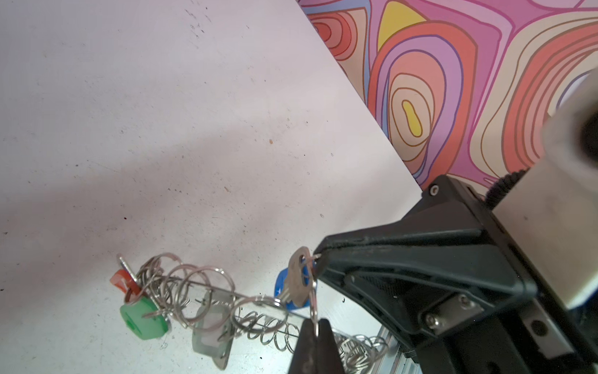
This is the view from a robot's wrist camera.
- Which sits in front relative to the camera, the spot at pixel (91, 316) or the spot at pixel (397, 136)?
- The spot at pixel (91, 316)
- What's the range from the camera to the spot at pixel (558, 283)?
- About 9.7 centimetres
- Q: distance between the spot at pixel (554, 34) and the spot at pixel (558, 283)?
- About 53.2 centimetres
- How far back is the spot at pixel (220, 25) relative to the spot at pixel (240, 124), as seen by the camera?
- About 5.8 centimetres
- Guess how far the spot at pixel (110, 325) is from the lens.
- About 21.9 centimetres
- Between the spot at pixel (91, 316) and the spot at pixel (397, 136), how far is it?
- About 67.0 centimetres
